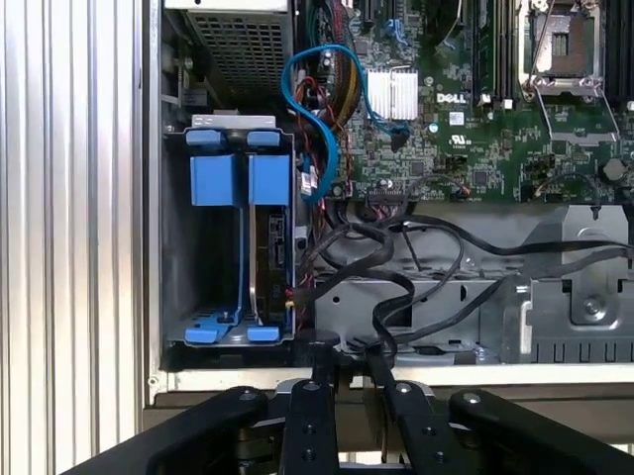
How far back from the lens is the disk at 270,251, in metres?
~0.215 m.
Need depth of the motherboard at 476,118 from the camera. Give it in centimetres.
~35.3 cm.
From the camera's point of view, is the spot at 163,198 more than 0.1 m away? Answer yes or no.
Yes.
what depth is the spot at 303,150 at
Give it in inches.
~11.7 in.
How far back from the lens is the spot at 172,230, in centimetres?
~22.8 cm.
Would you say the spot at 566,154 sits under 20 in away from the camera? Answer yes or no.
Yes.
